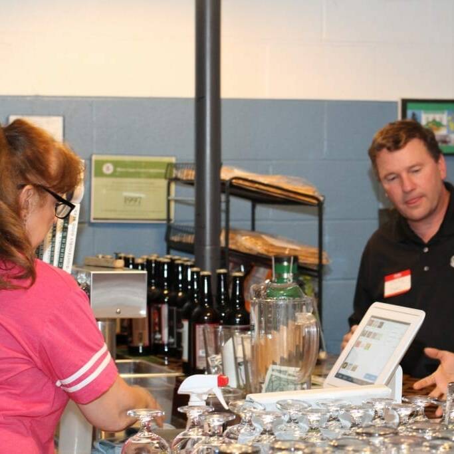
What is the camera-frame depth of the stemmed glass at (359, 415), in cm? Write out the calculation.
Edges: (345, 411), (374, 411)
Real size parallel to the image plane ≈ 3.9 cm
Apparent size = 374 - 345 = 29 px
Focal length ≈ 1320 px
Depth = focal length · real size / apparent size = 1320 · 3.9 / 29 = 177.5 cm
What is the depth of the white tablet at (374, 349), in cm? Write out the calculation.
Edges: (323, 385), (424, 312)
Real size parallel to the image plane ≈ 24.2 cm
Apparent size = √((424 - 323)² + (385 - 312)²) = 125 px
Depth = focal length · real size / apparent size = 1320 · 24.2 / 125 = 255.6 cm
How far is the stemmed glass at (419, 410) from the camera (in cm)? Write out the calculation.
Edges: (402, 402), (432, 402)
Real size parallel to the image plane ≈ 4.3 cm
Apparent size = 432 - 402 = 30 px
Depth = focal length · real size / apparent size = 1320 · 4.3 / 30 = 189.2 cm
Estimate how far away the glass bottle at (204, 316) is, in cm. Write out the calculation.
Edges: (211, 275), (192, 370)
Real size parallel to the image plane ≈ 23.3 cm
Apparent size = √((211 - 192)² + (370 - 275)²) = 97 px
Depth = focal length · real size / apparent size = 1320 · 23.3 / 97 = 317.1 cm
